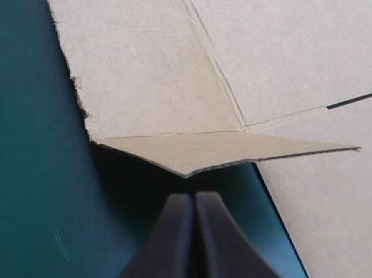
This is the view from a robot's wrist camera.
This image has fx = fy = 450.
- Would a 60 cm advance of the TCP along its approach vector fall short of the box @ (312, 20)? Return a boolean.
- False
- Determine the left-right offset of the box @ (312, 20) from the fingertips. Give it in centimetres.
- 9.2 cm to the right.
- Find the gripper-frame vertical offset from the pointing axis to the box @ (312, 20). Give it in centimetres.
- 1.3 cm up.
